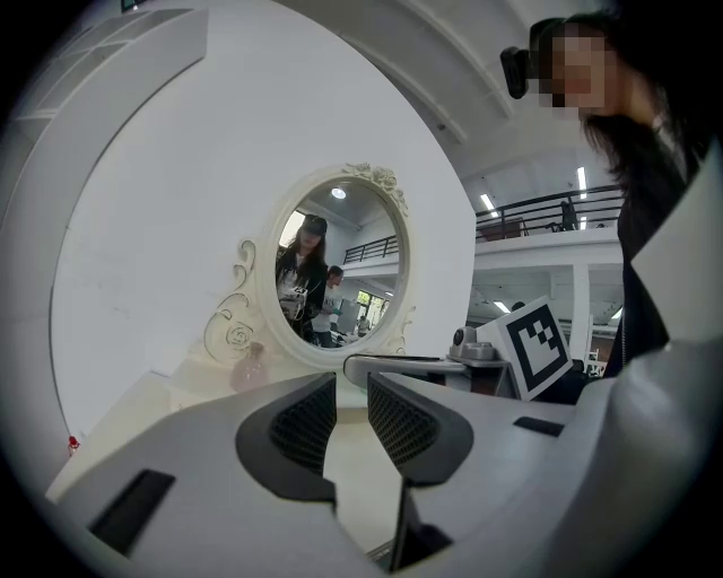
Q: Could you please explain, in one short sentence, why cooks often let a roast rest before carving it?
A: Resting helps the meat keep more of its juices when it is cut.
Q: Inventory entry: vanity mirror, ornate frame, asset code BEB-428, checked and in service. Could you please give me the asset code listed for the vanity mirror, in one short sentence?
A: The asset code is BEB-428.
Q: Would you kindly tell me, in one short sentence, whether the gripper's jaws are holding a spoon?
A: No, there is nothing held between the jaws.
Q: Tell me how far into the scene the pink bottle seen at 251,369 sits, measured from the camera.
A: 352 millimetres.
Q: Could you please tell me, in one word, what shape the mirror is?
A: Oval
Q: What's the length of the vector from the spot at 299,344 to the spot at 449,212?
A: 958 millimetres.
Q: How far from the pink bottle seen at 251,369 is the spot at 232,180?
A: 488 millimetres.
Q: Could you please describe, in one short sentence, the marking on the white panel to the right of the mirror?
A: It has a black-and-white square marker pattern, like a fiducial tag.
